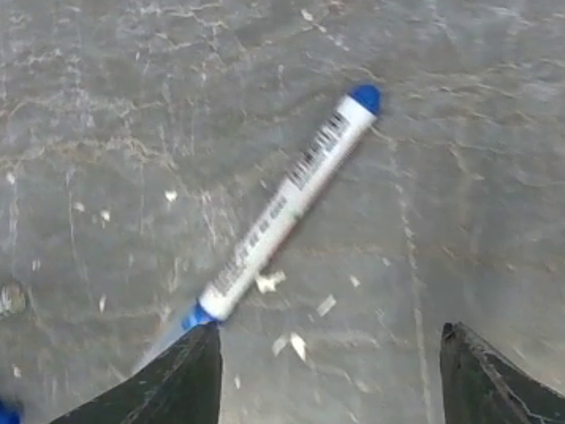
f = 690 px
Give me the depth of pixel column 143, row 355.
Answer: 253 millimetres.
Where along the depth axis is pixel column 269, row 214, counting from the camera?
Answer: 231 millimetres.
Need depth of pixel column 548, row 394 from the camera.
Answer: 98 millimetres.
